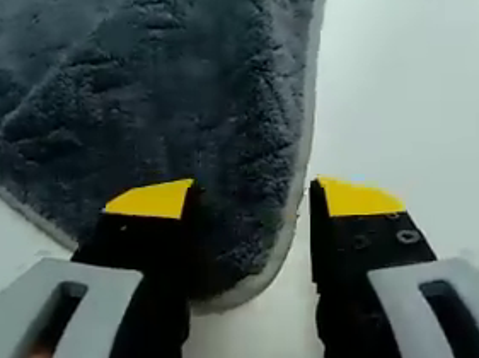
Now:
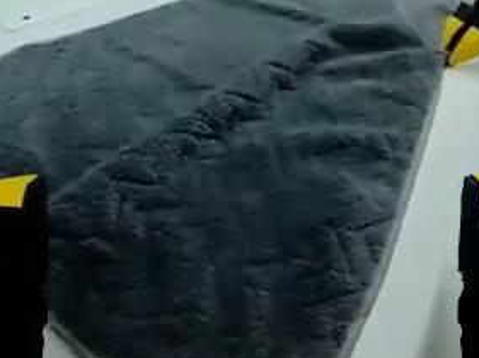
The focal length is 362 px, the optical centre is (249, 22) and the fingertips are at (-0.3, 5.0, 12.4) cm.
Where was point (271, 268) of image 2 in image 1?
[217, 131]
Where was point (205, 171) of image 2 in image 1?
[155, 44]
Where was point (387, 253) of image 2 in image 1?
[309, 102]
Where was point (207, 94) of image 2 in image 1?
out of view
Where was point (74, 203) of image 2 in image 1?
[36, 100]
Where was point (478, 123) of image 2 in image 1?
out of view
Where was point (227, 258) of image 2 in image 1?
[177, 127]
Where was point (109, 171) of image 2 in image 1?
[70, 65]
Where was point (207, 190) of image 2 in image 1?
[157, 64]
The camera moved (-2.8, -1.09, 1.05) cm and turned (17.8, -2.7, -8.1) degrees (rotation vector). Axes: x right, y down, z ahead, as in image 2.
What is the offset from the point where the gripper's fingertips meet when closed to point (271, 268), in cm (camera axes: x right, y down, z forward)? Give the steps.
In image 1: (217, 131)
Lens distortion: too large to triangulate
Depth ≈ 13.3 cm
Right of the camera ≈ 1.0 cm
Down from the camera ≈ 10.9 cm
Offset = (right, down, depth) − fingertips = (1.0, 10.9, 13.3) − (-0.3, 5.0, 12.4) = (1.3, 5.9, 0.9) cm
Between the fingers? no
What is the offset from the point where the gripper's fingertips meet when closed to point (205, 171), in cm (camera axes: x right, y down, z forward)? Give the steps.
In image 1: (155, 44)
Lens distortion: large, but it mostly cancels out here
With the camera's turn undone = (155, 44) rotated by (-17.8, 2.7, 8.1) degrees = (157, 148)
Disparity in x = 157 − 205 = -48 px
Pixels from centre = 157 − 249 = -92 px
Depth = (focal length × move right − pixels from centre × move ahead) / disparity = (362 × (-2.8) − (-92) × 1.05) / (-48) = (-1013.6 − (-96.6)) / (-48) = -917 / (-48) = 19.1 cm
Right of the camera ≈ -2.5 cm
Down from the camera ≈ 8.3 cm
Offset = (right, down, depth) − fingertips = (-2.5, 8.3, 19.1) − (-0.3, 5.0, 12.4) = (-2.2, 3.3, 6.7) cm
Between the fingers? no
